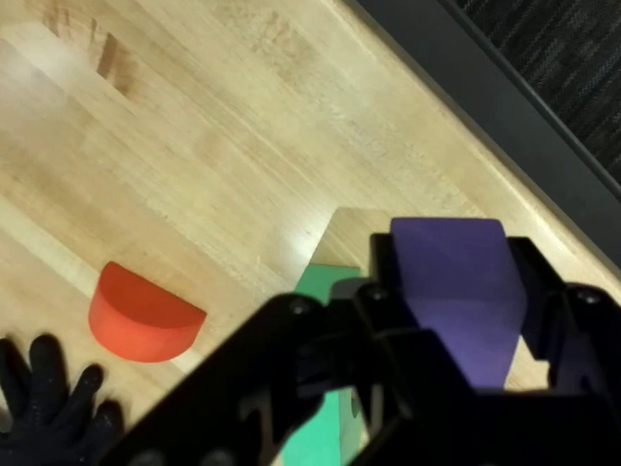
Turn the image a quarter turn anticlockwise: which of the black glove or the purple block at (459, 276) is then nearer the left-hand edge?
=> the purple block
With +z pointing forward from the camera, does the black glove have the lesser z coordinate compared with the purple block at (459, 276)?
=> no
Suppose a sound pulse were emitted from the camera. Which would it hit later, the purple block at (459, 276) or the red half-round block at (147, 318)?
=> the red half-round block
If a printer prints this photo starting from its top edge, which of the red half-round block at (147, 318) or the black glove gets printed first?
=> the red half-round block
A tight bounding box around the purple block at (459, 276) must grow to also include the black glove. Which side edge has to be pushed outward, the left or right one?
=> left
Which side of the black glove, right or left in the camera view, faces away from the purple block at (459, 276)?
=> left
